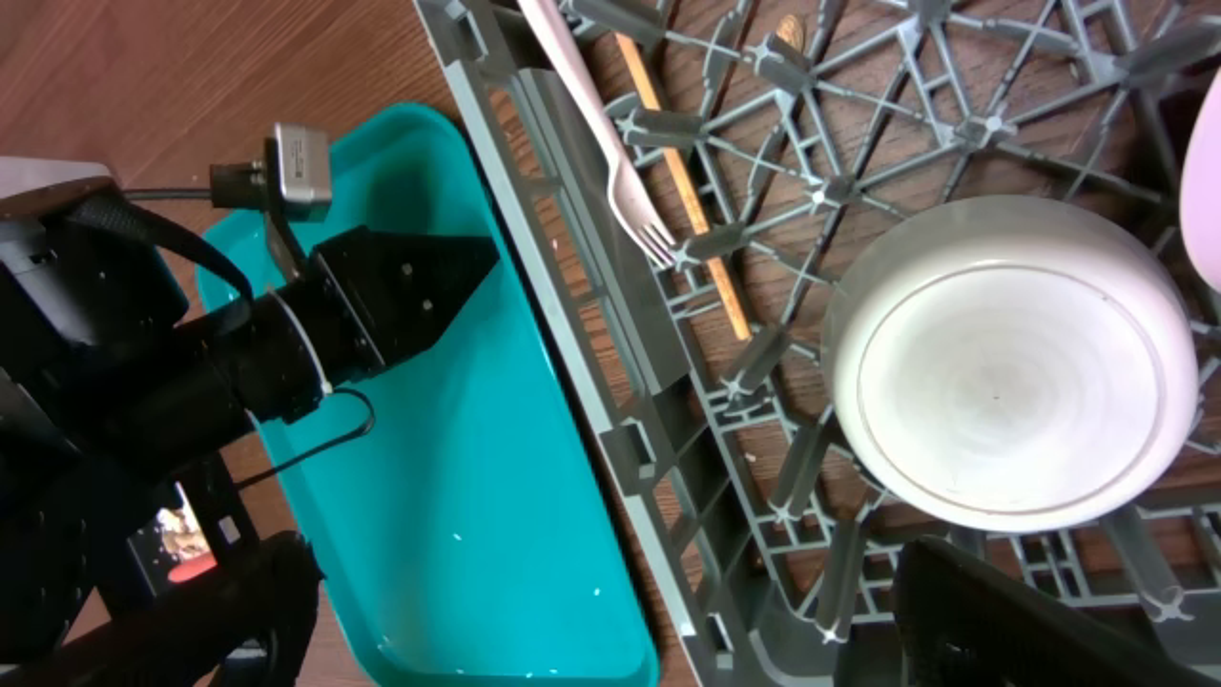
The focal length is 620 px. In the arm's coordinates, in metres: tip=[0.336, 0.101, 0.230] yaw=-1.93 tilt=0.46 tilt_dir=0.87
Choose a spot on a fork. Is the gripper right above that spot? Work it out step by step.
Fork: at (634, 208)
Where the gripper would land: (814, 295)
Error right in the image: about -0.086 m
Error up in the image: about 0.038 m
Image right, in the arm's axes = (cos(yaw), sin(yaw)) = (cos(-1.93), sin(-1.93)) = (-0.352, -0.936)
Image up, in the arm's axes = (-sin(yaw), cos(yaw)) = (0.936, -0.352)
Move = error right * image right + error up * image up = -0.086 * (-0.352, -0.936) + 0.038 * (0.936, -0.352) = (0.066, 0.067) m
Goal = tip + move = (0.336, 0.101) + (0.066, 0.067) = (0.402, 0.168) m
Distance to move = sqrt(0.066^2 + 0.067^2) = 0.094 m
Lined up (within 0.02 m)? 0.094 >= 0.02, so no
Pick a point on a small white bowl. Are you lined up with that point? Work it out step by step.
Small white bowl: at (1012, 352)
Where the gripper would land: (814, 295)
Error right in the image: about 0.069 m
Error up in the image: about 0.006 m (measured parallel to the ground, though from here the point appears below the landing spot)
Image right, in the arm's axes = (cos(yaw), sin(yaw)) = (cos(-1.93), sin(-1.93)) = (-0.352, -0.936)
Image up, in the arm's axes = (-sin(yaw), cos(yaw)) = (0.936, -0.352)
Move = error right * image right + error up * image up = 0.069 * (-0.352, -0.936) + 0.006 * (0.936, -0.352) = (-0.019, -0.067) m
Goal = tip + move = (0.336, 0.101) + (-0.019, -0.067) = (0.317, 0.034) m
Distance to move = sqrt((-0.019)^2 + (-0.067)^2) = 0.070 m
Lined up (within 0.02 m)? 0.070 >= 0.02, so no
